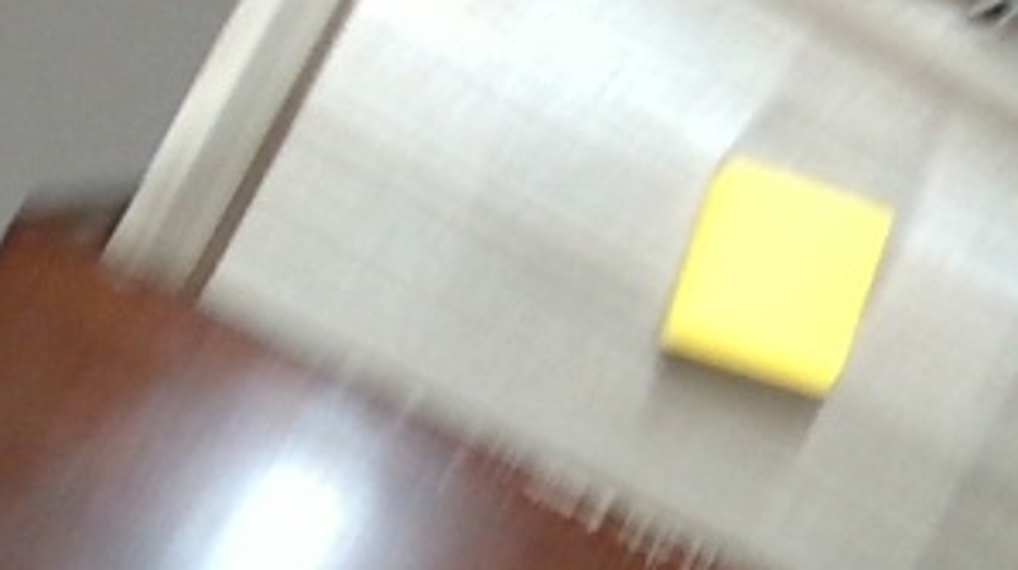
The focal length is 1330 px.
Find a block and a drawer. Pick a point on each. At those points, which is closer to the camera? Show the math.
Block: at (777, 278), depth ≈ 36.4 cm
Drawer: at (510, 117), depth ≈ 40.1 cm
Comparison: 36.4 < 40.1
Answer: block
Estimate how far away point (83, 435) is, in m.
0.32
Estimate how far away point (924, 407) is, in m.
0.41
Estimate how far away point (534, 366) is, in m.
0.41
